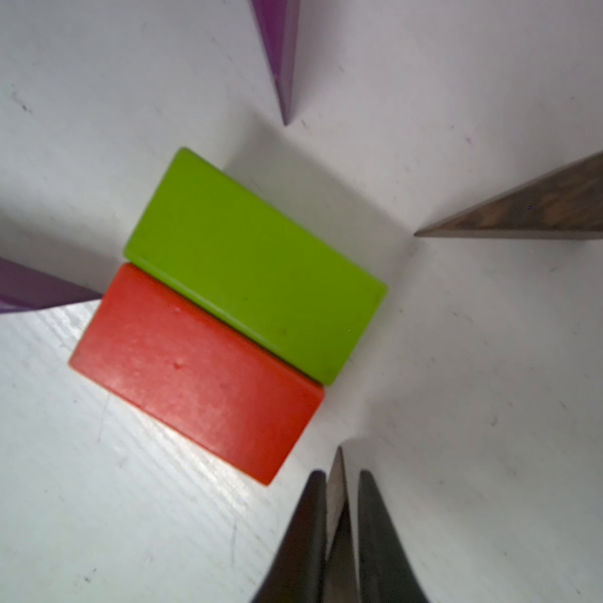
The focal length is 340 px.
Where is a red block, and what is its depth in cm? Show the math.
Location: (157, 350)
Endpoints: (96, 313), (299, 436)
Size in pixels = sqrt((299 - 96)**2 + (436 - 313)**2) = 237 px
Real size ~ 6.0 cm
Distance from the camera = focal length * real size / size in pixels = 340 * 6.0 / 237 = 8.6 cm
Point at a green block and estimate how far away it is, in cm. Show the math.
Location: (210, 239)
Endpoints: (151, 200), (360, 334)
Size in pixels = sqrt((360 - 151)**2 + (334 - 200)**2) = 248 px
Real size ~ 6.1 cm
Distance from the camera = focal length * real size / size in pixels = 340 * 6.1 / 248 = 8.4 cm
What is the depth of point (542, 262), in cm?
12.1
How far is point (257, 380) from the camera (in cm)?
8.9
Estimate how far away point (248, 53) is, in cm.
10.8
